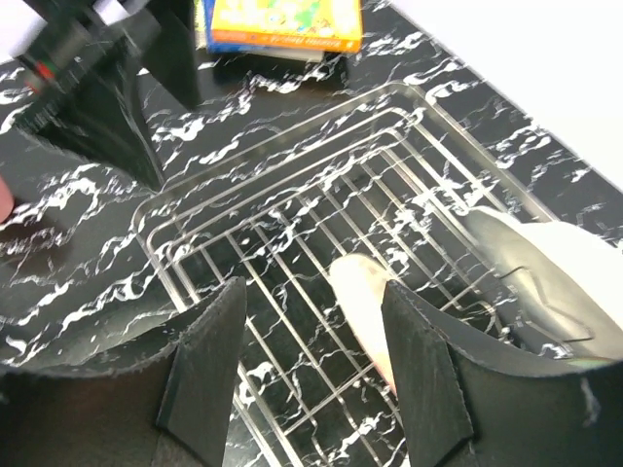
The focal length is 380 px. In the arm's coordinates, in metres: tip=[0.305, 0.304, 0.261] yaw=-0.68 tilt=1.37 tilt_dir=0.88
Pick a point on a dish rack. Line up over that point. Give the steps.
Dish rack: pixel (377, 177)
Going straight down, the gripper lands at: (291, 380)
Gap right in the picture ≈ 0.101 m
Gap up in the picture ≈ 0.241 m
Picture right, in the arm's axes = (cos(yaw), sin(yaw)) = (cos(-0.68), sin(-0.68)) = (0.778, -0.629)
Picture up, in the arm's axes = (-sin(yaw), cos(yaw)) = (0.629, 0.778)
Move = gap right × picture right + gap up × picture up = 0.101 × (0.778, -0.629) + 0.241 × (0.629, 0.778) = (0.230, 0.124) m
Goal = tip + move = (0.305, 0.304) + (0.230, 0.124) = (0.535, 0.428) m
Length of the move = √(0.230² + 0.124²) = 0.261 m
Lined up before the move (within 0.02 m)? 0.261 ≥ 0.02, so no
